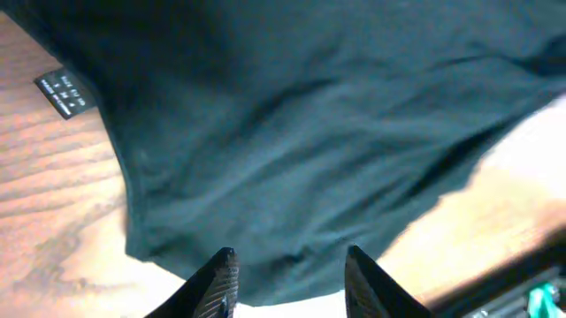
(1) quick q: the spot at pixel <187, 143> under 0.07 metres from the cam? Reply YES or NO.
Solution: NO
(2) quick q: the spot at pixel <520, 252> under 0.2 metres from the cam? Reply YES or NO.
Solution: NO
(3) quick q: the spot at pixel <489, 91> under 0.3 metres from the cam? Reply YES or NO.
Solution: YES
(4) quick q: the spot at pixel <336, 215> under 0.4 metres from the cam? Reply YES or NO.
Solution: YES
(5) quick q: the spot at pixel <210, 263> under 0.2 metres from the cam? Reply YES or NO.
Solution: YES
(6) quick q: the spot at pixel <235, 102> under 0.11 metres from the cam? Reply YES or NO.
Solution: NO
